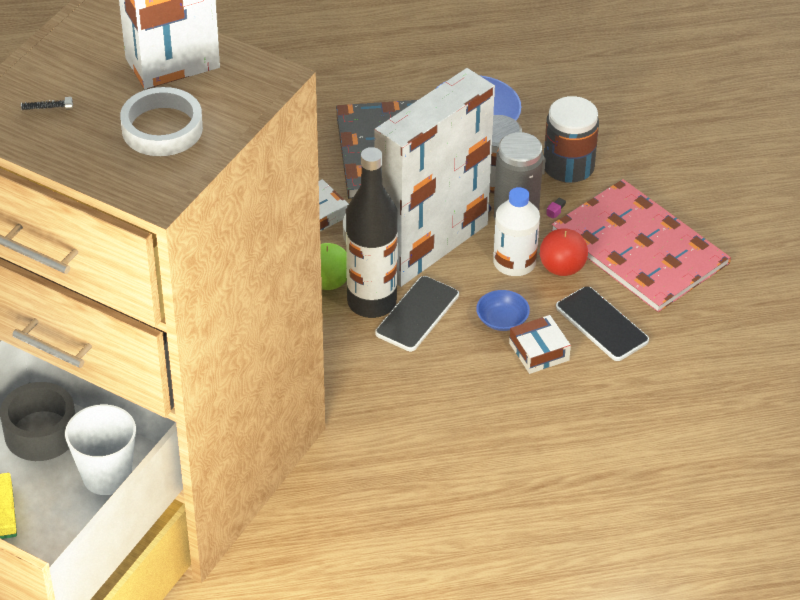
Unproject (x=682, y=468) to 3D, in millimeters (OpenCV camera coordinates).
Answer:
(403, 240, 3031)

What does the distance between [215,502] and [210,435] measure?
0.14 m

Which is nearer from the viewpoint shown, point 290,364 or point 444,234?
point 290,364

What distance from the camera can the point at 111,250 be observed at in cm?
246.2

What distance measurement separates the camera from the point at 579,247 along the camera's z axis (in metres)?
3.25

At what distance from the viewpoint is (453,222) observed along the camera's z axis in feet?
10.79

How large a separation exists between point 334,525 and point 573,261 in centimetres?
59.3

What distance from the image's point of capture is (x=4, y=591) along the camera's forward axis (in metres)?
2.59

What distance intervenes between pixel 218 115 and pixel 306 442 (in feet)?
2.16

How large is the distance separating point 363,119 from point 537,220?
0.42 metres

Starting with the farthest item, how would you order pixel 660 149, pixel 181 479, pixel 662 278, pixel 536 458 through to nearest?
pixel 660 149, pixel 662 278, pixel 536 458, pixel 181 479

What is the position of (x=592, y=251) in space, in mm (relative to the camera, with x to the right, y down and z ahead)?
(300, -75, 3311)

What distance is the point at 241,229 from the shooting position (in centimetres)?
257.4

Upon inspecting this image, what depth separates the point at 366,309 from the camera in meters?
3.22

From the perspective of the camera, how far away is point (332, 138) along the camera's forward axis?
3509 millimetres

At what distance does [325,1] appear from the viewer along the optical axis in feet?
12.33

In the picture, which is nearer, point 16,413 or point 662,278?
point 16,413
